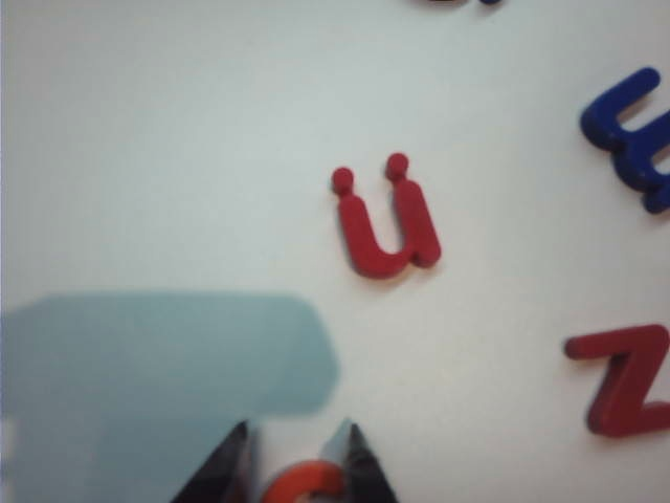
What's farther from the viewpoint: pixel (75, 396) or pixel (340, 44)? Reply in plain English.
Seen from the camera, of pixel (75, 396) and pixel (340, 44) the further one is pixel (340, 44).
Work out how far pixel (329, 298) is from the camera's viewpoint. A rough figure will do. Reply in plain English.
From the lens, pixel (329, 298) is about 11 centimeters away.
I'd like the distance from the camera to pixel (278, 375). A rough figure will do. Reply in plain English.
The distance from the camera to pixel (278, 375) comes out to 11 centimeters.
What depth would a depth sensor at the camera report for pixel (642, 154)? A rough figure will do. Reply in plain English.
The distance from the camera to pixel (642, 154) is 12 centimeters.
